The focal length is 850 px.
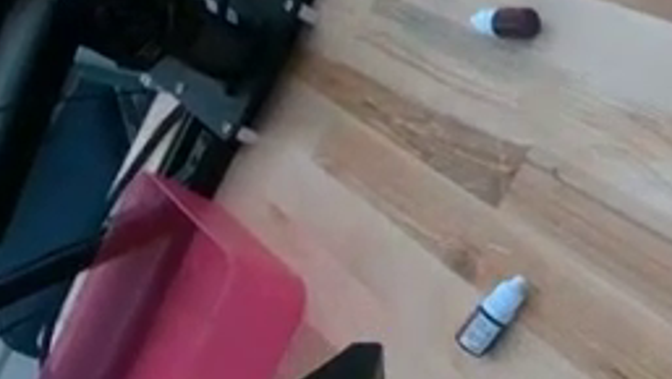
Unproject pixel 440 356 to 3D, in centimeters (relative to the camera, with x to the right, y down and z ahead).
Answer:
(6.0, 9.5, 47.8)

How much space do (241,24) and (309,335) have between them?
10.49 inches

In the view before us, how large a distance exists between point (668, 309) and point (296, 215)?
0.32 metres

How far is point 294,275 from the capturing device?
1.960 feet

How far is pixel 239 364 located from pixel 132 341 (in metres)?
0.18

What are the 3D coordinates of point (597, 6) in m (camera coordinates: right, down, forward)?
(0.147, -0.103, 0.469)

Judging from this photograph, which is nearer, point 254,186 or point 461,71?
point 461,71

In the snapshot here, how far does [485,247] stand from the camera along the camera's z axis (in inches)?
18.84

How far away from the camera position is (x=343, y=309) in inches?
21.94

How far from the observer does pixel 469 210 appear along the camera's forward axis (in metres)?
0.50

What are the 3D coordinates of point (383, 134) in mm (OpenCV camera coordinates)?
(34, -36, 583)

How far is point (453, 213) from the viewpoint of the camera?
0.51 metres

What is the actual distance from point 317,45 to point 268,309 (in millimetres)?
224

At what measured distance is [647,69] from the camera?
0.43 metres

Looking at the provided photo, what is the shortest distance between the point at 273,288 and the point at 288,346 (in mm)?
48

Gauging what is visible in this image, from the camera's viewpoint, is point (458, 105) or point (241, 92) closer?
point (458, 105)

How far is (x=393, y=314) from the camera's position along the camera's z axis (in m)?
0.52

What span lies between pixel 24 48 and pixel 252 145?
0.43m

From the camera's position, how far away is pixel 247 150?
71.4 centimetres

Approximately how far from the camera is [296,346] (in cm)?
58.5
